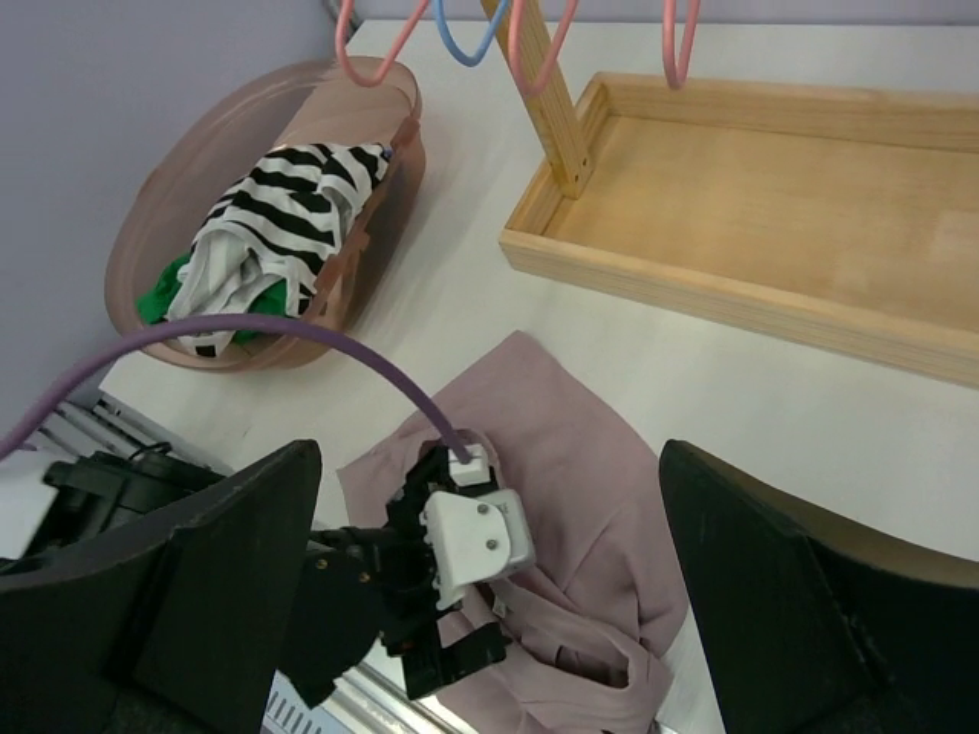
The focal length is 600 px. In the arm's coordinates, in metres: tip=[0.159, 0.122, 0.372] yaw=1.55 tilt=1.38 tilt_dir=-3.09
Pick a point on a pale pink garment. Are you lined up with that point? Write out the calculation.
Pale pink garment: pixel (592, 618)
Going straight down, the gripper lands at: (656, 612)
Offset right in the picture ≈ -0.043 m
Offset up in the picture ≈ -0.004 m
Picture right, in the arm's axes = (cos(yaw), sin(yaw)) = (cos(1.55), sin(1.55)) = (0.021, 1.000)
Picture up, in the arm's axes = (-sin(yaw), cos(yaw)) = (-1.000, 0.021)
Move = offset right × picture right + offset up × picture up = -0.043 × (0.021, 1.000) + (-0.004) × (-1.000, 0.021) = (0.003, -0.043) m
Goal = tip + move = (0.159, 0.122) + (0.003, -0.043) = (0.162, 0.079) m
Length of the move = √(0.003² + (-0.043)²) = 0.043 m
Lined up (within 0.02 m)? 0.043 ≥ 0.02, so no
